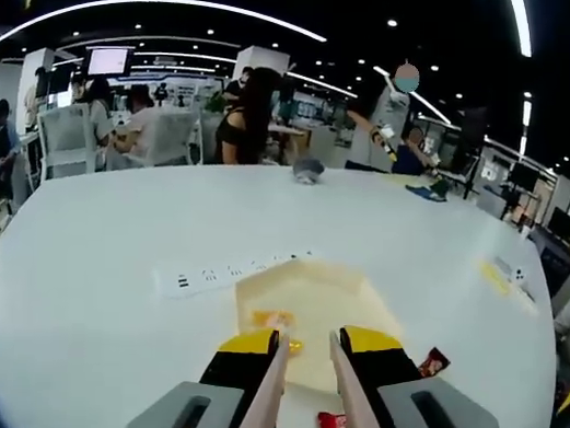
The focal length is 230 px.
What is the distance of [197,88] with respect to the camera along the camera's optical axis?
479.7 centimetres

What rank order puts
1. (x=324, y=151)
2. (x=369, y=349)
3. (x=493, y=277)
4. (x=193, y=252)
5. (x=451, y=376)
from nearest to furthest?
(x=369, y=349) → (x=451, y=376) → (x=193, y=252) → (x=493, y=277) → (x=324, y=151)

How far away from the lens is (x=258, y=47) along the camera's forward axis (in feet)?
14.27

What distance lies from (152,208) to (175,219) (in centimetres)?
8.3

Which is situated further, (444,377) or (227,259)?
(227,259)

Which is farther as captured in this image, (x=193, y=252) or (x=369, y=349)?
(x=193, y=252)

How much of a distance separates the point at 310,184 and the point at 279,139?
314.2cm

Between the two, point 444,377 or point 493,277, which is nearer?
point 444,377

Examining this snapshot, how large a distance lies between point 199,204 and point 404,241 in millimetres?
525

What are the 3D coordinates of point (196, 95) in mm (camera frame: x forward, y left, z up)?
(4849, 2207, 2870)

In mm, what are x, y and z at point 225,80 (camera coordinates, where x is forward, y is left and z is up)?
(4997, 1536, 3331)

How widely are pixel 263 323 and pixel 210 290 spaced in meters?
0.09

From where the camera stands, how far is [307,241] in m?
0.47

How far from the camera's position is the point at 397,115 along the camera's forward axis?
1.25m

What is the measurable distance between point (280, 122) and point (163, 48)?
3.90 m

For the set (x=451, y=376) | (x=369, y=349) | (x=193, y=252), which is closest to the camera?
(x=369, y=349)

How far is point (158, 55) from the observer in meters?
4.09

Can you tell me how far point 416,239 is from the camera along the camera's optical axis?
0.57 m

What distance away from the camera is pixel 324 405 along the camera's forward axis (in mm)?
172

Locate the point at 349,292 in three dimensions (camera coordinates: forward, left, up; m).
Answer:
(0.321, -0.095, -0.117)

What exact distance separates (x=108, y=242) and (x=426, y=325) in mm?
558

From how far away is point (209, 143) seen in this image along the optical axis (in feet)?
5.14

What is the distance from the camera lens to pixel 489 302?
33.5cm
